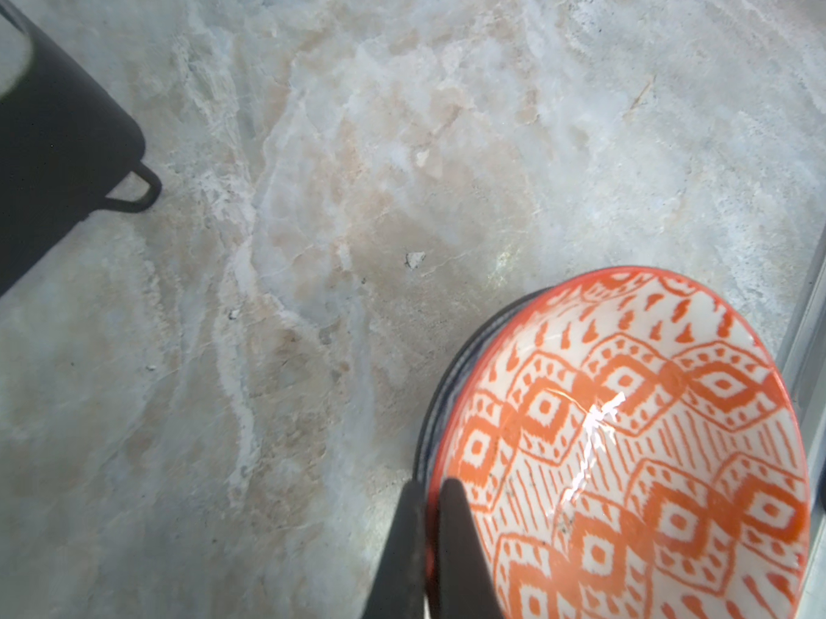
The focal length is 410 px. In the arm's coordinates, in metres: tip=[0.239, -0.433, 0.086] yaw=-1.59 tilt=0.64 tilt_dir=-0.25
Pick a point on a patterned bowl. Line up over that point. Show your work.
Patterned bowl: at (619, 445)
Where the gripper would land: (394, 430)
Offset right in the image ~ 0.078 m
Offset up in the image ~ -0.002 m
Image right, in the arm's axes = (cos(yaw), sin(yaw)) = (cos(-1.59), sin(-1.59)) = (-0.019, -1.000)
Image up, in the arm's axes = (-sin(yaw), cos(yaw)) = (1.000, -0.019)
Move = offset right * image right + offset up * image up = 0.078 * (-0.019, -1.000) + (-0.002) * (1.000, -0.019) = (-0.003, -0.078) m
Goal = tip + move = (0.239, -0.433) + (-0.003, -0.078) = (0.236, -0.511) m
Length of the move = sqrt((-0.003)**2 + (-0.078)**2) = 0.078 m
Lined up already (within 0.02 m)? 0.078 >= 0.02, so no
